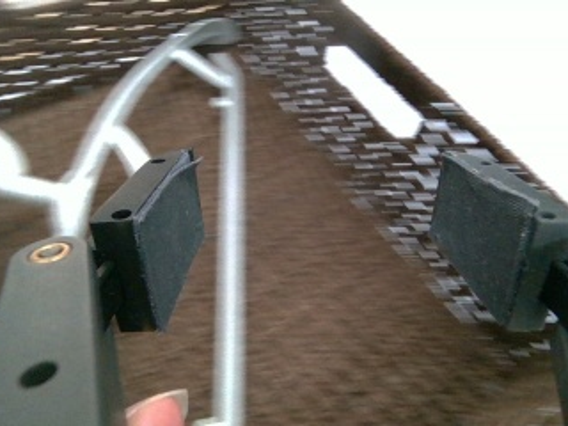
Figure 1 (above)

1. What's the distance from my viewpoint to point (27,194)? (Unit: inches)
Estimated at 10.4 inches.
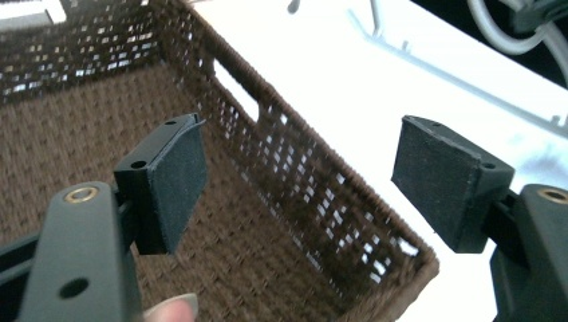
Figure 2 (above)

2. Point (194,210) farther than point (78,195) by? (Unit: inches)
Point (194,210) is 7.2 inches farther back.
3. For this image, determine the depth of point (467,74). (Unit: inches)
The depth is 19.3 inches.
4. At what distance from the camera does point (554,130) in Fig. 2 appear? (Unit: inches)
16.9 inches.
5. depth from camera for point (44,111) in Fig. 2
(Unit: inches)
11.8 inches from the camera.
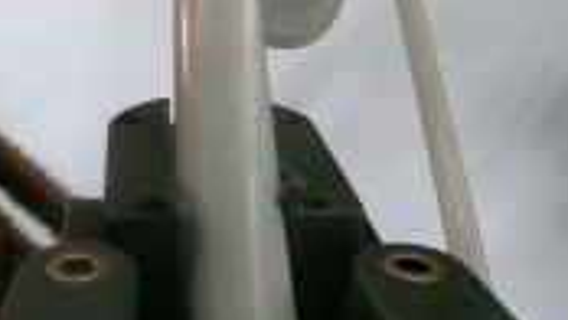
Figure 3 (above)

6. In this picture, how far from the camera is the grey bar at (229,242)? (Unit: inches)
About 3.4 inches from the camera.
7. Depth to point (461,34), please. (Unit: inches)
That's 20.7 inches.
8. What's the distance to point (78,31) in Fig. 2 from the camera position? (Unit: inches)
I'd say 12.0 inches.
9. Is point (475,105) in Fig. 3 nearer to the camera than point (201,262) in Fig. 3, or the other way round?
Point (201,262) in Fig. 3 is nearer the lens.
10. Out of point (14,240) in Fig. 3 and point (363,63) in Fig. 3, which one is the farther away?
Point (363,63) in Fig. 3, by depth.
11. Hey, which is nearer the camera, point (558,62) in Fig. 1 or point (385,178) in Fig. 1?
Point (385,178) in Fig. 1 is closer.
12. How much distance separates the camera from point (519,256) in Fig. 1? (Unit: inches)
Looks like 3.2 inches.
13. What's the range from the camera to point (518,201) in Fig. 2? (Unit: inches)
I'd say 2.8 inches.
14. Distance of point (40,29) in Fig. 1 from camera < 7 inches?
No
